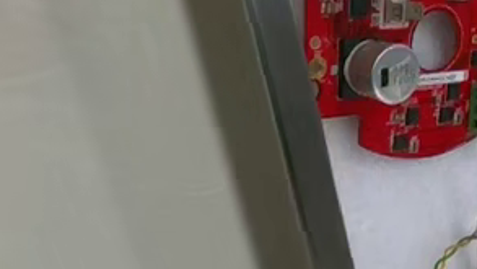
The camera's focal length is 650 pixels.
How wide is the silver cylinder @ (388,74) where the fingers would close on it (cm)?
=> 1.5 centimeters
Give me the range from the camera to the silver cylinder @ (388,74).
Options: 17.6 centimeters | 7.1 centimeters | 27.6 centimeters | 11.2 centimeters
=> 17.6 centimeters
